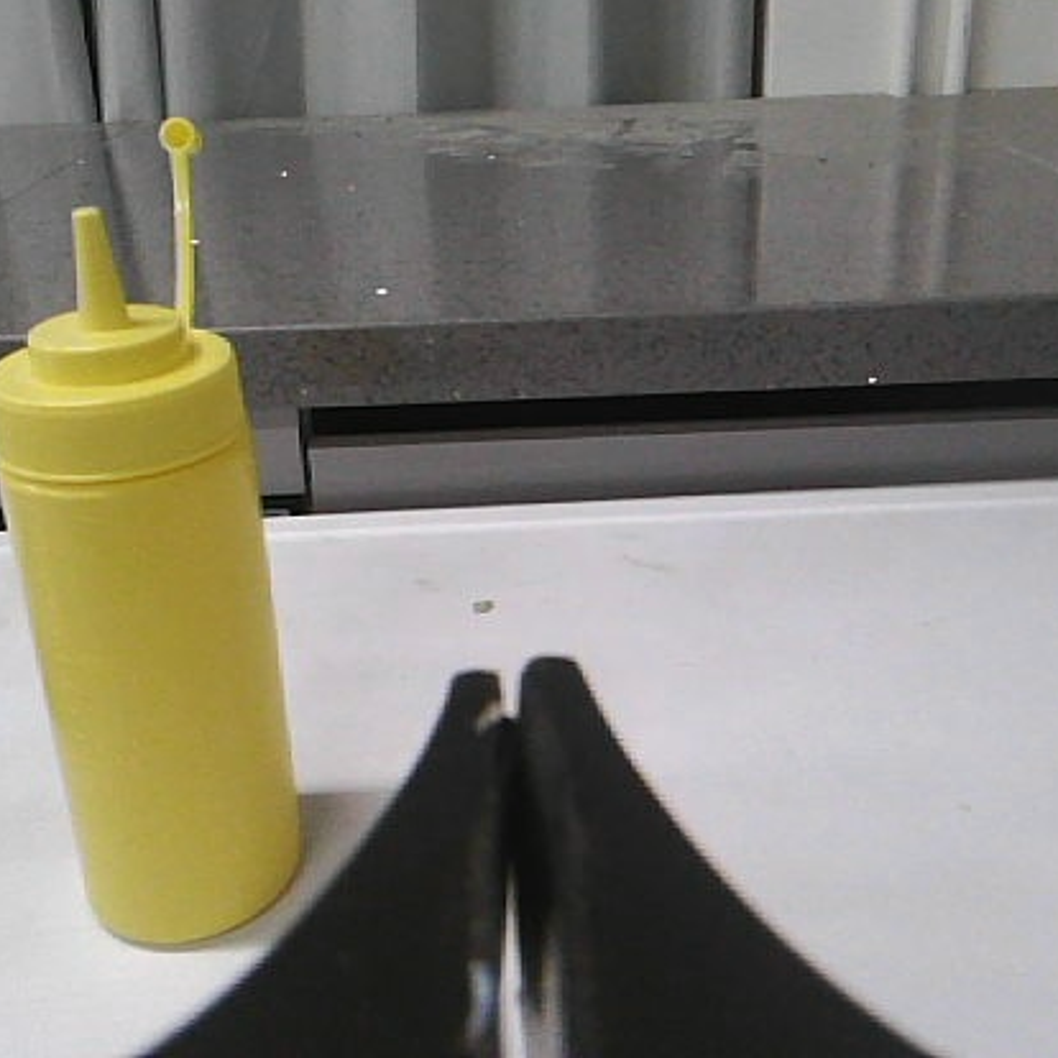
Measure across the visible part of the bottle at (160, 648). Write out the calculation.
Physical size ≈ 20.3 cm
Edge pixels: (80, 210), (213, 939)
Apparent size = √((213 − 80)² + (939 − 210)²) = 741 px
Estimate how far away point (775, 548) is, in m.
0.557
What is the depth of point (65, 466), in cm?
29.6
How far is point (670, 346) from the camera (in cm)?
56.9
